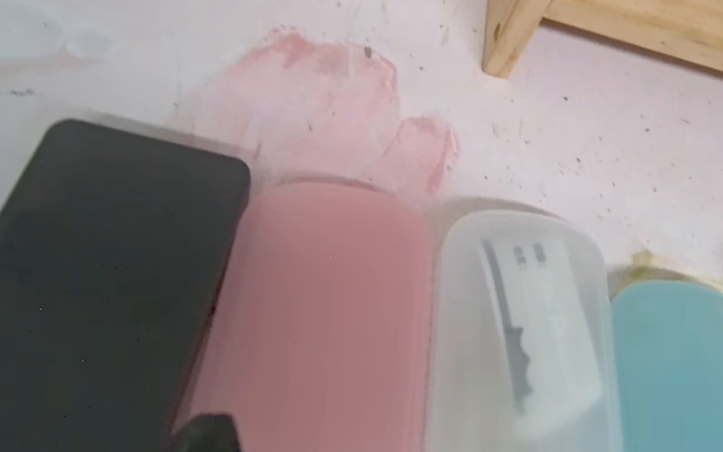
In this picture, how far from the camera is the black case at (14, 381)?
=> 22.1 cm
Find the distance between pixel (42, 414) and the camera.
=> 21.8 cm
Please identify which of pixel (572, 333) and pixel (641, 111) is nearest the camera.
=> pixel (572, 333)
